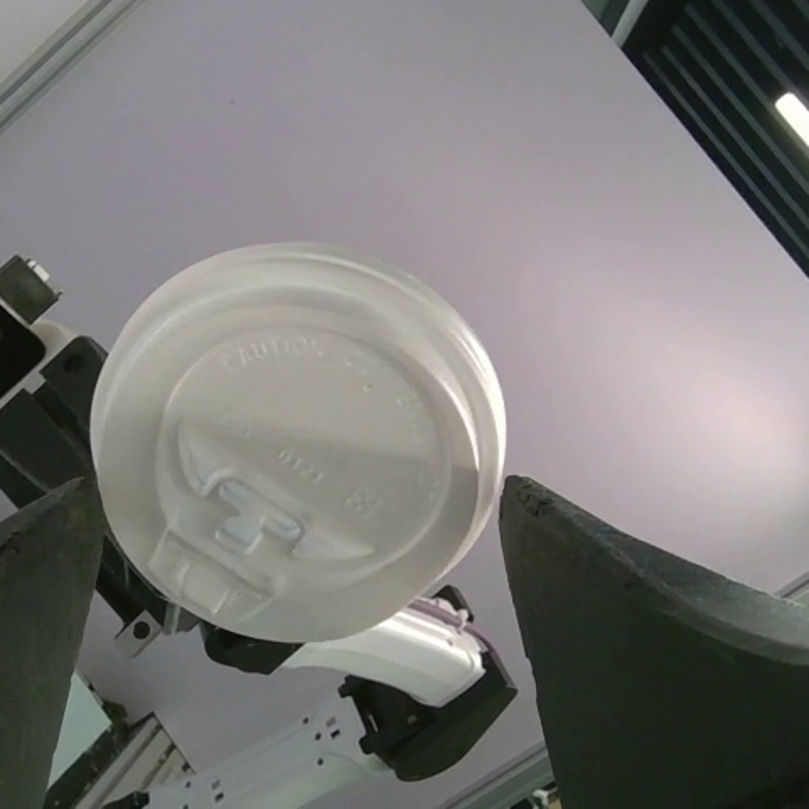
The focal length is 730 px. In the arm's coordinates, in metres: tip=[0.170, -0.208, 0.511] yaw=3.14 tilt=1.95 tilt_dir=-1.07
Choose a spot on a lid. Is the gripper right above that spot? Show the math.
Lid: at (300, 422)
Where the gripper would land: (249, 532)
Gap right in the image ≈ -0.013 m, ignoring height (the point only appears right of the landing spot because of the viewpoint)
Gap up in the image ≈ -0.007 m, ignoring height (the point only appears above the landing spot because of the viewpoint)
Image right, in the arm's axes = (cos(yaw), sin(yaw)) = (cos(3.14), sin(3.14)) = (-1.000, 0.002)
Image up, in the arm's axes = (-sin(yaw), cos(yaw)) = (-0.002, -1.000)
Move = gap right · image right + gap up · image up = -0.013 · (-1.000, 0.002) + (-0.007) · (-0.002, -1.000) = (0.013, 0.007) m
New position = tip + move = (0.170, -0.208) + (0.013, 0.007) = (0.183, -0.201) m
Distance to move = √(0.013² + 0.007²) = 0.015 m
Lined up (within 0.02 m)? 0.015 < 0.02, so yes
